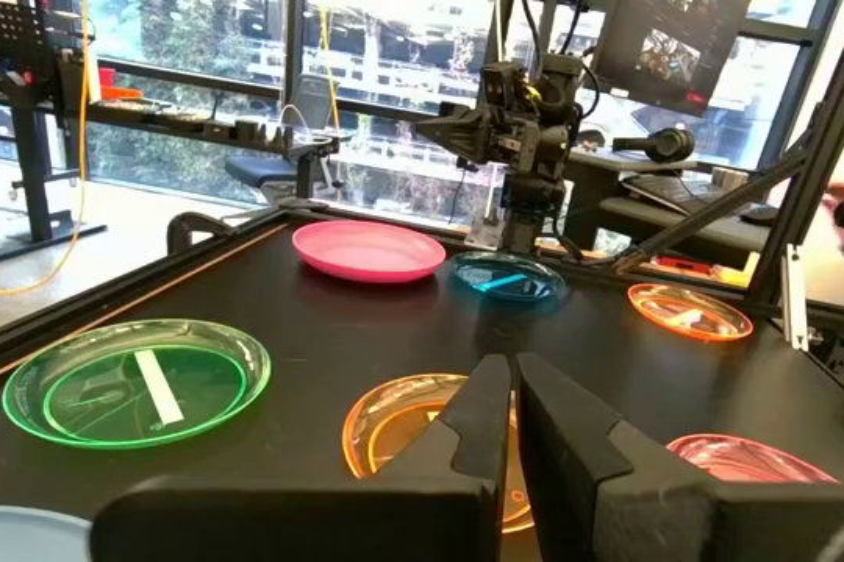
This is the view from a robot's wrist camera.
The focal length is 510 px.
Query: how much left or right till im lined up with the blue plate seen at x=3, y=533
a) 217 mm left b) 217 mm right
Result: a) 217 mm left
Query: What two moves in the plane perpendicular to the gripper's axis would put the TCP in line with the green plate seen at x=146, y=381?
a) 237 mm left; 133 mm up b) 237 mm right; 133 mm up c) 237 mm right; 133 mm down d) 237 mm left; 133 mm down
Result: d) 237 mm left; 133 mm down
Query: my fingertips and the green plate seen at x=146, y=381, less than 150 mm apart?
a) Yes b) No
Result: b) No
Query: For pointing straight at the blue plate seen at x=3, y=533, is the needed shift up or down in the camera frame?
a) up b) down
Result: b) down
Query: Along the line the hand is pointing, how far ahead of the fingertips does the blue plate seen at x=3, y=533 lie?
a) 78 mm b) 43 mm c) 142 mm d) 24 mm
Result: a) 78 mm
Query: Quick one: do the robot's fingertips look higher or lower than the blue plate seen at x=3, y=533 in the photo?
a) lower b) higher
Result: b) higher
